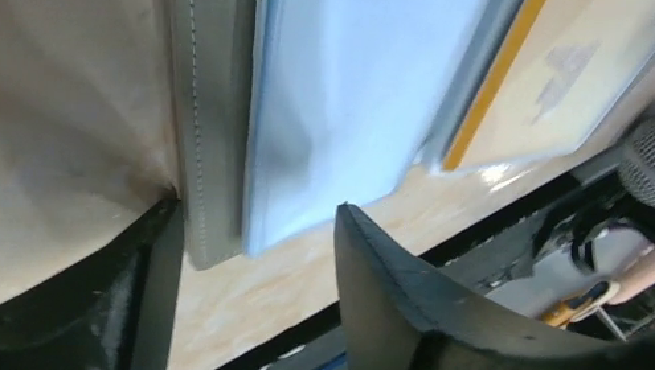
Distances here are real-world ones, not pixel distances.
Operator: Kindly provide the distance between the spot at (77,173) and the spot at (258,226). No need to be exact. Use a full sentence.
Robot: Measured point to point, the spot at (77,173) and the spot at (258,226) are 56 mm apart.
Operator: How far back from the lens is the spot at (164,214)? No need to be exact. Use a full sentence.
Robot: The scene depth at the spot at (164,214) is 126 mm.
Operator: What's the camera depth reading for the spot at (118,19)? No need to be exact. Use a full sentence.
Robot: Along the camera's viewing axis, the spot at (118,19) is 94 mm out.
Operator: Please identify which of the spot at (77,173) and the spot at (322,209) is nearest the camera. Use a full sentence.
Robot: Comparing the spot at (77,173) and the spot at (322,209), the smaller distance from the camera belongs to the spot at (77,173).
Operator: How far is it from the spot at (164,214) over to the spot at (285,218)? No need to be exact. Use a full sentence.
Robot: The distance separating the spot at (164,214) and the spot at (285,218) is roughly 46 mm.
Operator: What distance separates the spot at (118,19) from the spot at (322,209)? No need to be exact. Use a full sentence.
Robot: The estimated distance from the spot at (322,209) to the spot at (118,19) is 94 mm.
